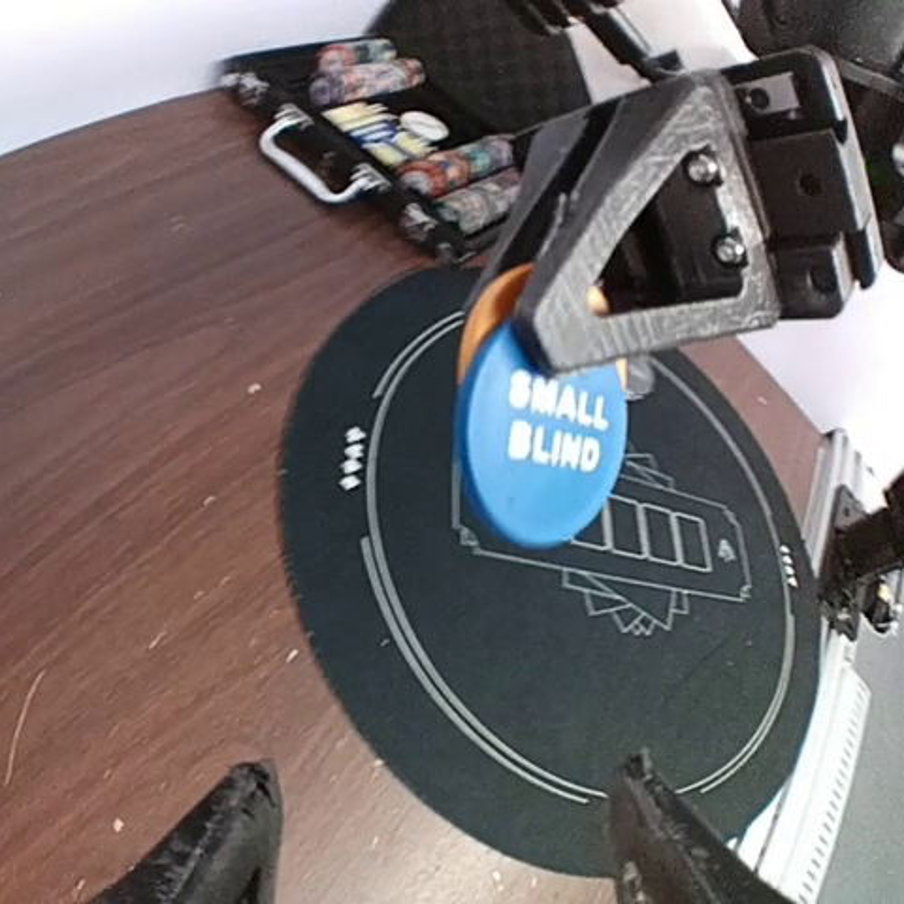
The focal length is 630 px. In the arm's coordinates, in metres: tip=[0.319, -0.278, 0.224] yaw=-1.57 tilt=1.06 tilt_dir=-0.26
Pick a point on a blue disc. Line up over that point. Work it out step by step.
Blue disc: pixel (539, 437)
Going straight down, the gripper lands at: (257, 809)
Gap right in the picture ≈ 0.013 m
Gap up in the picture ≈ 0.063 m
Picture right, in the arm's axes = (cos(yaw), sin(yaw)) = (cos(-1.57), sin(-1.57)) = (0.001, -1.000)
Picture up, in the arm's axes = (-sin(yaw), cos(yaw)) = (1.000, 0.001)
Move = gap right × picture right + gap up × picture up = 0.013 × (0.001, -1.000) + 0.063 × (1.000, 0.001) = (0.063, -0.013) m
Target = tip + move = (0.319, -0.278) + (0.063, -0.013) = (0.382, -0.291) m
Distance to move = √(0.063² + (-0.013)²) = 0.064 m
Lined up to begin with (within 0.02 m)? 0.064 ≥ 0.02, so no
